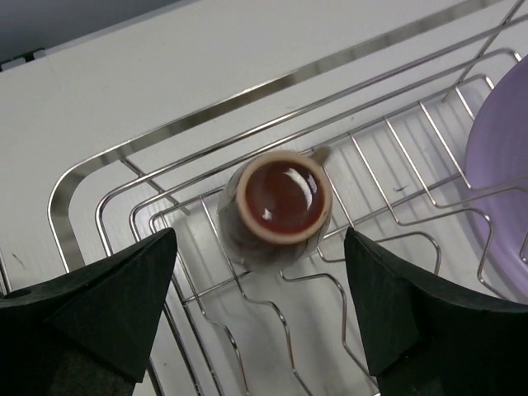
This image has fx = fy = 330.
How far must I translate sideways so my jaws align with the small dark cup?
0.3 inches to the right.
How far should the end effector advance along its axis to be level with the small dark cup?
About 0.7 inches.
